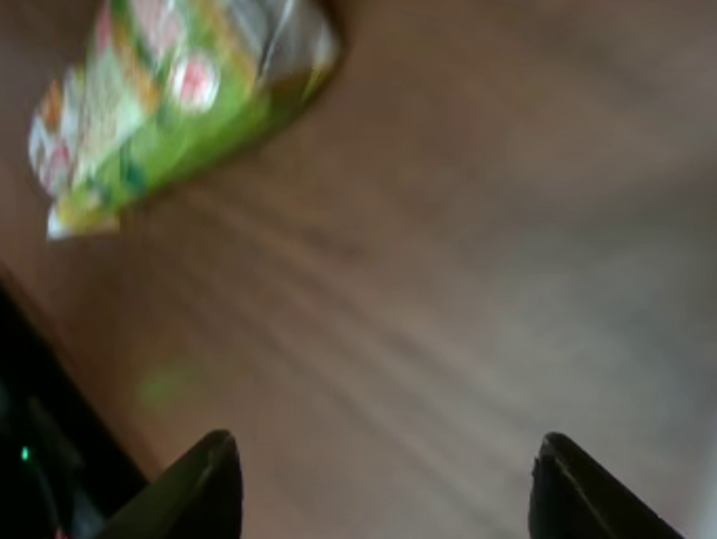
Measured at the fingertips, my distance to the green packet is 116 millimeters.
